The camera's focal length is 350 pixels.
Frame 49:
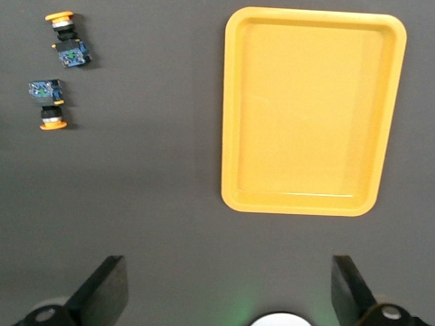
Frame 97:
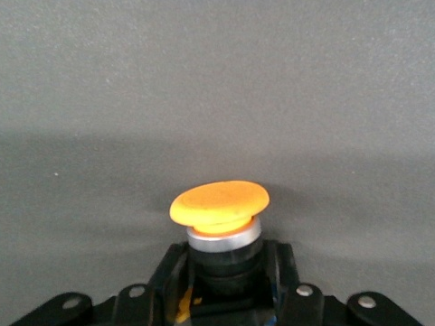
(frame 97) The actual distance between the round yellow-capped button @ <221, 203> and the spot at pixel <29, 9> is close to 12 cm.
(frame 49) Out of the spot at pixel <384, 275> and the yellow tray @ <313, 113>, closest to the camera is the yellow tray @ <313, 113>.
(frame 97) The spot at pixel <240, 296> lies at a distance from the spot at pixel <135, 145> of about 8 cm.
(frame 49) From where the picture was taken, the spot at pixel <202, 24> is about 53 cm away.
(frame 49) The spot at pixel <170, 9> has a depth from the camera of 52 cm.
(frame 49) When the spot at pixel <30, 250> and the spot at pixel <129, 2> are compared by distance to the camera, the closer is the spot at pixel <129, 2>.
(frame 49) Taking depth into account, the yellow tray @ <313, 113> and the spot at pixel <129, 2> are 33 cm apart.
